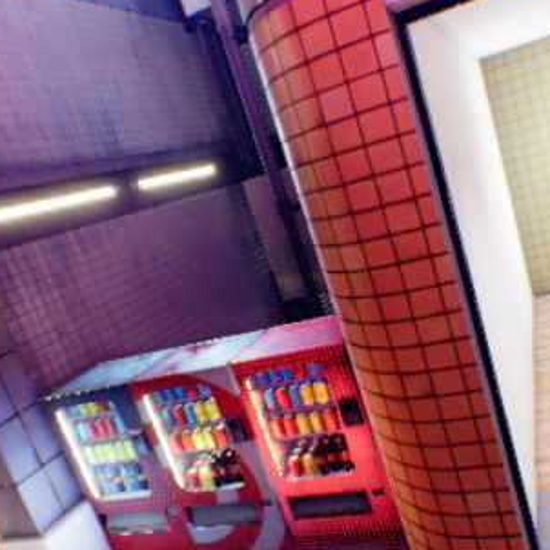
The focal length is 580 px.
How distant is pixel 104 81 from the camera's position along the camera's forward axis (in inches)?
342

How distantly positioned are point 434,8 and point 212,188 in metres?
7.25

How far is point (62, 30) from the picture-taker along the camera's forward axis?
26.9 ft

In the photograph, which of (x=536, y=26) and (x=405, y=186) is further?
(x=536, y=26)

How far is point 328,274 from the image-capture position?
4.31 m

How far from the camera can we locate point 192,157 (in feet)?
32.8

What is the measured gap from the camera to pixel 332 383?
4.93 meters

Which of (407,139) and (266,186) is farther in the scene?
(266,186)

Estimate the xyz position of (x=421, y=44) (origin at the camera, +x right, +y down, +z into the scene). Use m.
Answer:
(1.16, -1.77, 4.48)

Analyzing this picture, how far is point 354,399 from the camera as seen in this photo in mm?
4861

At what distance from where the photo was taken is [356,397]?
486 cm

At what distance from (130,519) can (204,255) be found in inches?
178

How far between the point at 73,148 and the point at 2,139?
1.01m

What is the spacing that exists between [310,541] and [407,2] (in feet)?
15.3

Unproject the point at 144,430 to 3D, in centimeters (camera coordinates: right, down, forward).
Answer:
(-123, 155, 590)

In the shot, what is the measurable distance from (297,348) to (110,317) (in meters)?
3.47

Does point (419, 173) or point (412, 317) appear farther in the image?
point (412, 317)

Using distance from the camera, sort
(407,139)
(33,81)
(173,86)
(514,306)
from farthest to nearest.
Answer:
(173,86)
(33,81)
(514,306)
(407,139)

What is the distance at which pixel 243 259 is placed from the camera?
10887mm

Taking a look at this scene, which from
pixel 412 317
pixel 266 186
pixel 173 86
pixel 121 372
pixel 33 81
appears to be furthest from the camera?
pixel 173 86

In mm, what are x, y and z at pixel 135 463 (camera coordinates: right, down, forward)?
(-1470, 2079, 6562)

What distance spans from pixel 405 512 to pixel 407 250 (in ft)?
7.52

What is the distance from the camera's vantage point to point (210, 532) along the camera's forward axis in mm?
5947
